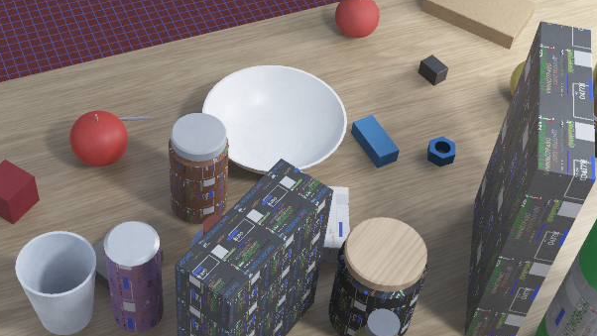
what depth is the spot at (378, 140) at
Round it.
Roughly 1.17 m from the viewpoint.

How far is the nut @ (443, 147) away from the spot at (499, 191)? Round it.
It's about 0.22 m.

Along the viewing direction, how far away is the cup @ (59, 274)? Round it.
I'd estimate 1.00 m.

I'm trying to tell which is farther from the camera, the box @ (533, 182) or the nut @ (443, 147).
I think the nut.

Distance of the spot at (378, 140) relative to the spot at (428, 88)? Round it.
Roughly 0.14 m.

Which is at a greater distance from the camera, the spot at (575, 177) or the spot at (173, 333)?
I think the spot at (173, 333).

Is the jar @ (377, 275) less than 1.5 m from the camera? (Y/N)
Y

